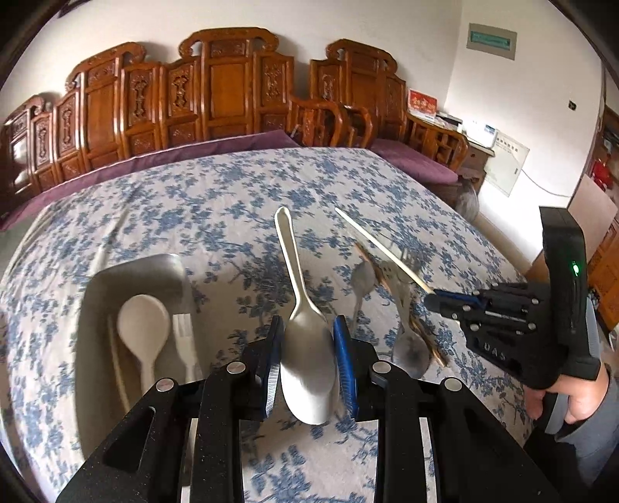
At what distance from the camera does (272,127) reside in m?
1.111

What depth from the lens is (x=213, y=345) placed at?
0.206m

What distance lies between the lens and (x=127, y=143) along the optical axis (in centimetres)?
82.4

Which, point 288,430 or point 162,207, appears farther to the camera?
point 162,207

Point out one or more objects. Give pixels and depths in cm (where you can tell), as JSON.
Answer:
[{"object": "white plastic spoon", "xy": [298, 306]}, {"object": "white fork", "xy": [183, 341], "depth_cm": 19.2}, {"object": "metal tray", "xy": [127, 271], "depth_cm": 19.7}, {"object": "pale chopstick", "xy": [118, 368], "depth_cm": 16.2}]

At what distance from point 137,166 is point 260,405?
1.107m

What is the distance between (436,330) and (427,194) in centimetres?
39.9

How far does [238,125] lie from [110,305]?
3.733ft

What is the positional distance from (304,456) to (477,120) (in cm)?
206.5

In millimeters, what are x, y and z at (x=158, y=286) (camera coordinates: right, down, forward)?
(-167, 26, 225)

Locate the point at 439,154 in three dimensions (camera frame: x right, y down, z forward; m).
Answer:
(0.784, -0.656, 1.173)

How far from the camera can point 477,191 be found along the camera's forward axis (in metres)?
1.447

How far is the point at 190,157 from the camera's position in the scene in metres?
0.827

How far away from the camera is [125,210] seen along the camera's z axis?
0.347 metres

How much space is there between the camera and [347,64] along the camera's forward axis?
1.023m

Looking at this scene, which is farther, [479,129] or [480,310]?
[479,129]

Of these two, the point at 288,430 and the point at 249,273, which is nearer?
the point at 288,430

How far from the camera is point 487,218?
1.441 m
